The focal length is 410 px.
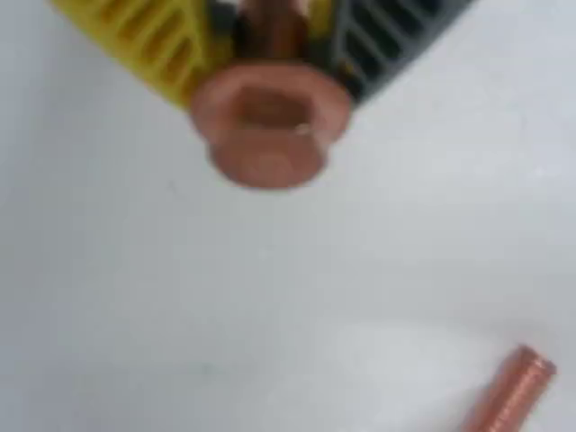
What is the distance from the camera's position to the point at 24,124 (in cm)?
19.7

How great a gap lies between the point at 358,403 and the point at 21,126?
20.4 centimetres

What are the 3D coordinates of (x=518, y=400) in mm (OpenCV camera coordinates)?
(105, 83, 179)

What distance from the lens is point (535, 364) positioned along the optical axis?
0.596ft

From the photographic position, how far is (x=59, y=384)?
186mm

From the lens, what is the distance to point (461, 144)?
0.191 metres

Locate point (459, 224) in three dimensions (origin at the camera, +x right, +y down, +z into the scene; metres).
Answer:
(0.083, 0.006, 0.189)

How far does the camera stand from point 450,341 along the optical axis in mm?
184

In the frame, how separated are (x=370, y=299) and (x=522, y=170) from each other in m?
0.092

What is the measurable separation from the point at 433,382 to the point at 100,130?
0.193 metres

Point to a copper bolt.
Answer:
[268,126]

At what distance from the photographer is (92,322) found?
0.188 meters

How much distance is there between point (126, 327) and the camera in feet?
0.615

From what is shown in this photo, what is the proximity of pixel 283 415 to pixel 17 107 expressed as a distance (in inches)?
7.53

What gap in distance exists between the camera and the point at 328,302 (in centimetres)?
18.7
